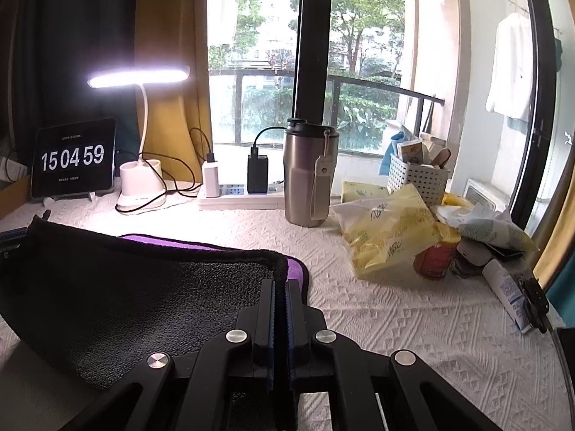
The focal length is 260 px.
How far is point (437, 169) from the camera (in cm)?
39.0
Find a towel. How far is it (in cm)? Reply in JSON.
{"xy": [136, 287], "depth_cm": 15.4}
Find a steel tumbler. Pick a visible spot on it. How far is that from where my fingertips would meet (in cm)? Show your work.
Where the fingertips would meet: at (280, 289), depth ~ 12.9 cm
Steel tumbler: at (308, 173), depth ~ 38.1 cm
Ahead = object depth - fingertip depth = 38.1 - 12.9 = 25.2 cm
Right of the fingertips ~ 4.5 cm
Down from the fingertips ~ -10.5 cm
Straight-line distance = sqrt(ahead**2 + right**2 + down**2) = sqrt(25.2**2 + 4.5**2 + (-10.5)**2) = 27.7 cm
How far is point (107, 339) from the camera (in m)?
0.127
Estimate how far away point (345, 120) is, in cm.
214.8
